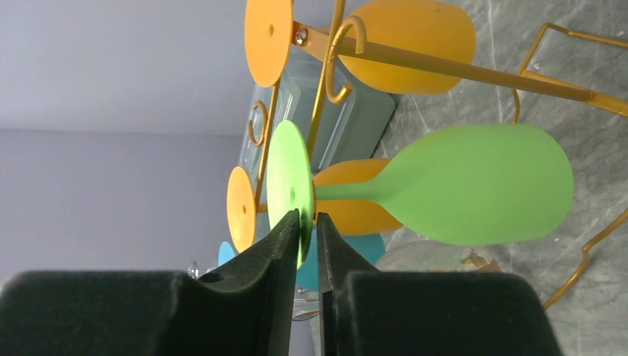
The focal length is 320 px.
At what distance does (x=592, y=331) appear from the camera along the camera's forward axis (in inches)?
13.10

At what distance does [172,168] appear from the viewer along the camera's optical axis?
0.926 m

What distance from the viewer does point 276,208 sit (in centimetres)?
17.8

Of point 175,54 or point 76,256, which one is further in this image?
point 76,256

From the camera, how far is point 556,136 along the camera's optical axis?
1.188ft

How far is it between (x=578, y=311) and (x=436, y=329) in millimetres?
433

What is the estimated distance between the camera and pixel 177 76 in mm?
707

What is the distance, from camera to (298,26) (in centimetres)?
17.9

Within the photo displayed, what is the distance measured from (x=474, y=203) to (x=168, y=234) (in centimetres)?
85.8

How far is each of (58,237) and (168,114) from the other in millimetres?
393

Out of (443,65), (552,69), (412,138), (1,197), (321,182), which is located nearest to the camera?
(443,65)

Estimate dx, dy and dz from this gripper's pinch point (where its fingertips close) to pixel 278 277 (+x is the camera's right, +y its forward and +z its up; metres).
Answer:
(-0.004, -0.072, -0.006)

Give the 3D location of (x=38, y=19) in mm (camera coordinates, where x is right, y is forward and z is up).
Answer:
(-452, 511, 252)

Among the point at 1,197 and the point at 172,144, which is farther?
the point at 172,144

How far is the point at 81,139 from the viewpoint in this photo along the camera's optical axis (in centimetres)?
84.9

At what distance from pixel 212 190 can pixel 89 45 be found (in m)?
0.479

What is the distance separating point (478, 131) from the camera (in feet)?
0.649

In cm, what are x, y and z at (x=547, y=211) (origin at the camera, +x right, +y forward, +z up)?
(13.6, 19.0, -2.1)

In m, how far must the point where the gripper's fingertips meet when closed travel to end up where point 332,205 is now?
0.152

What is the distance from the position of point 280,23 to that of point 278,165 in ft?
0.304

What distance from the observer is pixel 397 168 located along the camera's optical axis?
18.6 cm

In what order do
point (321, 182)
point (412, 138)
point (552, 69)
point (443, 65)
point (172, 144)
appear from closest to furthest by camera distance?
point (443, 65) → point (321, 182) → point (552, 69) → point (412, 138) → point (172, 144)

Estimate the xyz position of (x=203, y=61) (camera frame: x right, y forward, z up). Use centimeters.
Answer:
(-24.6, 67.5, 24.3)

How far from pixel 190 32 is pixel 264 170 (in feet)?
1.562

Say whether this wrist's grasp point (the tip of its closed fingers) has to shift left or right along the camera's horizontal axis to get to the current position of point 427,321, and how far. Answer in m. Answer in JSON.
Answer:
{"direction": "right", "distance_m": 0.016}

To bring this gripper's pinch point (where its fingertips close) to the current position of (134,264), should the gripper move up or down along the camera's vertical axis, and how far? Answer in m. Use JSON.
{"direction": "down", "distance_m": 0.204}

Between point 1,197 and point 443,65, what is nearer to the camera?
point 443,65
